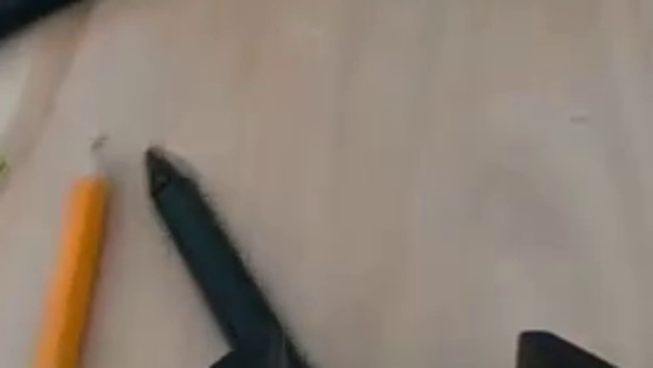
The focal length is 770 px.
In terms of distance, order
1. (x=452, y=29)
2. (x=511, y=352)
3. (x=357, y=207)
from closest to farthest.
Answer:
(x=511, y=352) < (x=357, y=207) < (x=452, y=29)

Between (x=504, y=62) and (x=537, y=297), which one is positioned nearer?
(x=537, y=297)

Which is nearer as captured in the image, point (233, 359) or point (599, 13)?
point (233, 359)

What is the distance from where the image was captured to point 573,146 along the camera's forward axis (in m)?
0.137

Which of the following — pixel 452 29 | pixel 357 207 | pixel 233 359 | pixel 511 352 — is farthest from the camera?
pixel 452 29

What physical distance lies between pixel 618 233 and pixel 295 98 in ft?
0.226

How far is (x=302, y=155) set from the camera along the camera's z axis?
5.89 inches

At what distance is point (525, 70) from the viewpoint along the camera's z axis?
0.150 meters

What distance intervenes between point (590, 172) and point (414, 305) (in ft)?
0.127

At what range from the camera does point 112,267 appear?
144mm

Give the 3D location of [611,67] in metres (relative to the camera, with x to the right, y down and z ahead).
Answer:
(0.053, -0.022, 0.145)

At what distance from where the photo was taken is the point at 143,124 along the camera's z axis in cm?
16.5

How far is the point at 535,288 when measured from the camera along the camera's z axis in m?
0.122

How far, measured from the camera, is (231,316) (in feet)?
0.412

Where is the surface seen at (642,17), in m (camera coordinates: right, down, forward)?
(0.061, -0.032, 0.151)

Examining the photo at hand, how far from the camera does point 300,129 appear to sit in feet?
0.505

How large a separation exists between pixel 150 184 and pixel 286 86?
3.5cm

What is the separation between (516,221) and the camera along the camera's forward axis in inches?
5.13

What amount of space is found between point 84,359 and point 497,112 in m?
0.087

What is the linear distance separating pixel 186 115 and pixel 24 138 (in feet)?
0.124

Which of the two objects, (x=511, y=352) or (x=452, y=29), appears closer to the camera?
(x=511, y=352)

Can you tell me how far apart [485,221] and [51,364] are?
0.078 m

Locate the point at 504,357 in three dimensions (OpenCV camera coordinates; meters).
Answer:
(0.027, 0.027, 0.117)
